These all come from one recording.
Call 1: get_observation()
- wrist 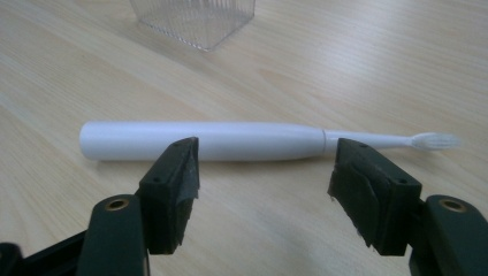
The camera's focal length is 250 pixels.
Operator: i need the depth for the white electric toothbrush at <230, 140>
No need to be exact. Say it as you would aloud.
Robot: one hundred fifty-one millimetres
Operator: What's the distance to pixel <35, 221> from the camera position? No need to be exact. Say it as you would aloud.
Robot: one hundred forty-six millimetres
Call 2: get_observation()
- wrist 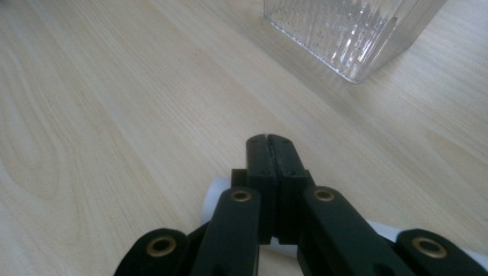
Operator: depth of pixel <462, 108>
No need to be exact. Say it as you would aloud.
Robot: one hundred sixty-four millimetres
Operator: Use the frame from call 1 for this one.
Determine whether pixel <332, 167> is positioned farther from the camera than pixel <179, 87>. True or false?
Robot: false
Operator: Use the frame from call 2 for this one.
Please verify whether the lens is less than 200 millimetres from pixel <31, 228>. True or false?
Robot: true
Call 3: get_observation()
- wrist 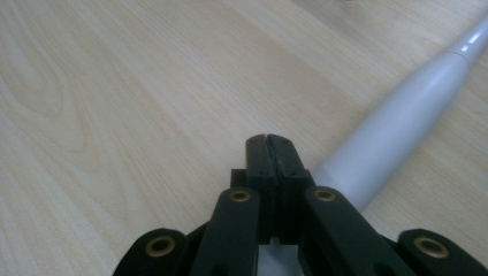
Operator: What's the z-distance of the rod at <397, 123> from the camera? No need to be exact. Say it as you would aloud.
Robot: one hundred twenty-two millimetres
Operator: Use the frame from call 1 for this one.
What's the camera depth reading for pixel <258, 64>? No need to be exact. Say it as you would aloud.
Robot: two hundred twenty millimetres
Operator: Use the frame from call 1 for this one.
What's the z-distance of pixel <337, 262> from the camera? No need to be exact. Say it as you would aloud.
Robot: one hundred thirty-one millimetres
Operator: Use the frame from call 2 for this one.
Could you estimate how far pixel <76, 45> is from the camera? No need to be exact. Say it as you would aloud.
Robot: one hundred eighty-eight millimetres
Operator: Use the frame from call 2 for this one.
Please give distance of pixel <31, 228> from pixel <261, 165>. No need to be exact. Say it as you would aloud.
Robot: one hundred twenty-eight millimetres
